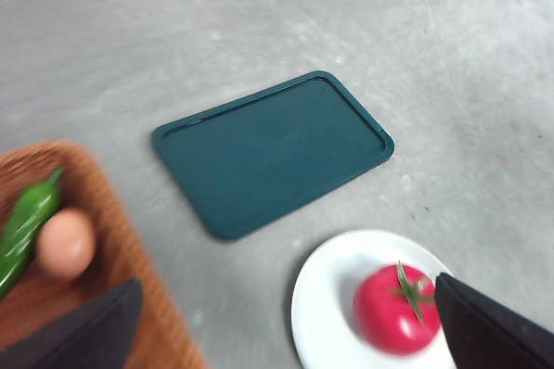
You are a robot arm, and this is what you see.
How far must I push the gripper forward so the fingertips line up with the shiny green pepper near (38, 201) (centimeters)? 22.7 centimeters
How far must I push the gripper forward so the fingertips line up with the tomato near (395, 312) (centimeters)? 18.9 centimeters
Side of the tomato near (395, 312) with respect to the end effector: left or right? right
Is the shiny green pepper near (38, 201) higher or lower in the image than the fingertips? higher
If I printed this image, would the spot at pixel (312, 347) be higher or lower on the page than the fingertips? lower
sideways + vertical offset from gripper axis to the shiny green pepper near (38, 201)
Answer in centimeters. 21.4 centimeters left, then 6.8 centimeters down
